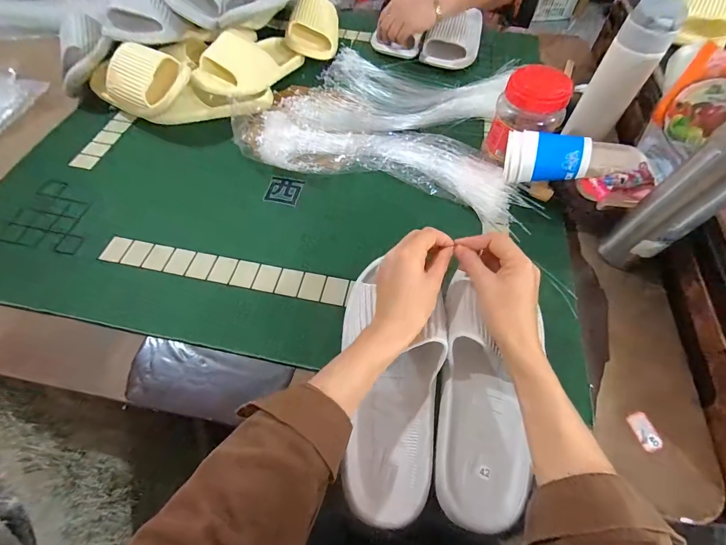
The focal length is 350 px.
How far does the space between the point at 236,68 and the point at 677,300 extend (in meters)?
0.79

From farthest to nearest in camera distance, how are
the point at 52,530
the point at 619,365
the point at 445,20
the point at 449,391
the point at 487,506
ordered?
the point at 445,20 → the point at 52,530 → the point at 619,365 → the point at 449,391 → the point at 487,506

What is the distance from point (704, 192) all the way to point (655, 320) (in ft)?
0.52

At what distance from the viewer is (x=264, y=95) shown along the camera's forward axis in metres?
0.66

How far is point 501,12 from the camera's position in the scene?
991 millimetres

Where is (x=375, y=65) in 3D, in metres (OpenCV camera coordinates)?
(0.026, -0.430, 0.721)

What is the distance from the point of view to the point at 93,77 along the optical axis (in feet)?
2.19

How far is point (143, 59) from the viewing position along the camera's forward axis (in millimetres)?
602

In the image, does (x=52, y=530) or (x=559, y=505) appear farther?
(x=52, y=530)

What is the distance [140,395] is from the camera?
0.40 metres

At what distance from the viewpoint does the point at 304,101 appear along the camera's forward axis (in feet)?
2.11

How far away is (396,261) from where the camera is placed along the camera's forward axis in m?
0.35

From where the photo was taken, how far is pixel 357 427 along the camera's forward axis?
35.3cm

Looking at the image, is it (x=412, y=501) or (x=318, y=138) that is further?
(x=318, y=138)

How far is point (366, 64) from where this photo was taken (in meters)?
0.72

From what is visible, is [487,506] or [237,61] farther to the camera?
[237,61]

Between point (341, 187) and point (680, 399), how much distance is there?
53.8 centimetres

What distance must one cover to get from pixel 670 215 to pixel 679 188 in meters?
0.04

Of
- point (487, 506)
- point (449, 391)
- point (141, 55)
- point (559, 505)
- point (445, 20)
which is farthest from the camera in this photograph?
point (445, 20)

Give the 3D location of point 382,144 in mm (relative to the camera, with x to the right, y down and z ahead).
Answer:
(32, -205, 557)

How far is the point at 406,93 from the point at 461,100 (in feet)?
0.36

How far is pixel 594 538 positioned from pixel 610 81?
1.823 ft

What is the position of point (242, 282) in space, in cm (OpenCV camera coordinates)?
(-16.1, 1.3, 47.2)
